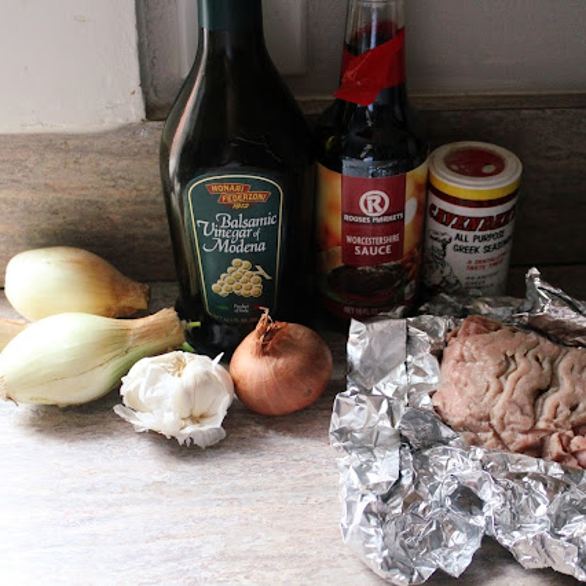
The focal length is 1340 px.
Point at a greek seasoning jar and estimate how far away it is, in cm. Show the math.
Location: (469, 219)
Edges: (461, 293), (478, 142)
Apparent span = √((478 - 461)² + (293 - 142)²) = 152 px
True span ≈ 10.8 cm
Distance = focal length × true span / apparent span = 1340 × 10.8 / 152 = 95.2 cm
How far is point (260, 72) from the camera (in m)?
0.892
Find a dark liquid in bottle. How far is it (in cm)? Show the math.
Location: (237, 149)
Edges: (234, 30), (237, 344)
Apparent span = √((237 - 234)² + (344 - 30)²) = 314 px
True span ≈ 21.1 cm
Distance = focal length × true span / apparent span = 1340 × 21.1 / 314 = 90.0 cm
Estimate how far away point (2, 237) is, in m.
0.995
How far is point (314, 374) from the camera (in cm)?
90.5
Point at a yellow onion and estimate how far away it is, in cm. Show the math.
Location: (281, 367)
Edges: (235, 385), (329, 348)
Apparent span = √((329 - 235)² + (385 - 348)²) = 101 px
True span ≈ 6.8 cm
Distance = focal length × true span / apparent span = 1340 × 6.8 / 101 = 90.2 cm
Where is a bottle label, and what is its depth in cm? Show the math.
Location: (369, 241)
Edges: (359, 317), (377, 178)
Apparent span = √((377 - 359)² + (317 - 178)²) = 140 px
True span ≈ 9.9 cm
Distance = focal length × true span / apparent span = 1340 × 9.9 / 140 = 94.8 cm
